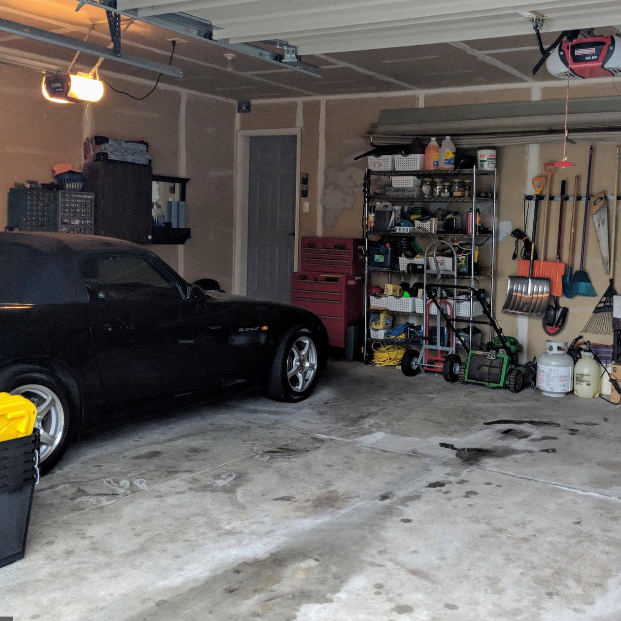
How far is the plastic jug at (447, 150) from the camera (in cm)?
749.8
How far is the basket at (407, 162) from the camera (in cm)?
775.5
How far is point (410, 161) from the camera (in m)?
7.681
